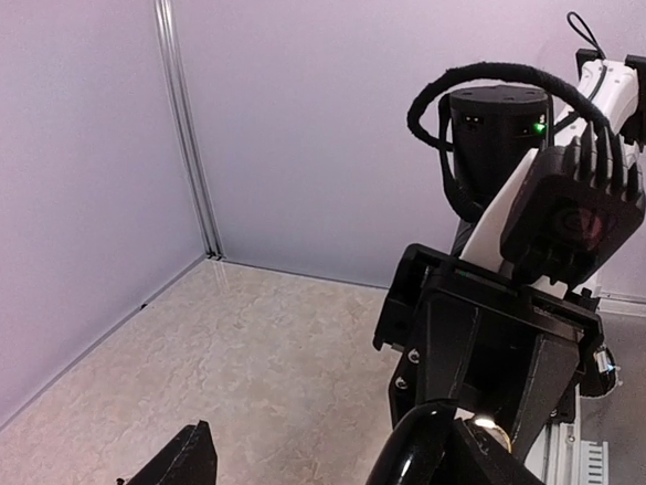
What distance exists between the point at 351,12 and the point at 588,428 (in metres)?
0.711

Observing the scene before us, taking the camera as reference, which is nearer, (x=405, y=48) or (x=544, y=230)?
(x=544, y=230)

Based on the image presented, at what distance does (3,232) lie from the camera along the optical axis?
492 millimetres

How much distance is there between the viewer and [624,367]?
0.439 metres

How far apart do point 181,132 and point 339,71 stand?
0.401 metres

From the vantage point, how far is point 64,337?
2.007ft

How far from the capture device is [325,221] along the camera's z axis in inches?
31.31

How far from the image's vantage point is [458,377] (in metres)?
0.120

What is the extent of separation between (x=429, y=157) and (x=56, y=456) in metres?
0.763

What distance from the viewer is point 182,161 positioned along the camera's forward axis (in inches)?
33.82

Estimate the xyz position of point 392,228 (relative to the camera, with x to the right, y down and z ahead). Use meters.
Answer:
(0.132, -0.027, 0.734)

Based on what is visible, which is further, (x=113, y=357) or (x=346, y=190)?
(x=346, y=190)

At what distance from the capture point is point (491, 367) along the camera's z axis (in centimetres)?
14.7

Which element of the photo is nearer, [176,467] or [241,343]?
[176,467]

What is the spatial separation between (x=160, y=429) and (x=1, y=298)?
0.354 meters

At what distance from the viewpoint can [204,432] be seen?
0.296 ft

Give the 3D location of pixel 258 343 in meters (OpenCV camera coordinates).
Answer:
(-0.105, 0.164, 0.620)

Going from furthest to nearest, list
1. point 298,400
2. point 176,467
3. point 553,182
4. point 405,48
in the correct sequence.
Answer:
1. point 405,48
2. point 298,400
3. point 553,182
4. point 176,467

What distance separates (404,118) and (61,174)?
61.4 cm

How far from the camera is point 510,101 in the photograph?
0.178 metres

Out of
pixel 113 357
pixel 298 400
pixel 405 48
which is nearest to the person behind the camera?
pixel 298 400

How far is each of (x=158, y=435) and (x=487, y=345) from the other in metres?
0.485

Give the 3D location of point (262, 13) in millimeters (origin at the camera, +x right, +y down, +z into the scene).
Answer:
(-114, -427, 639)
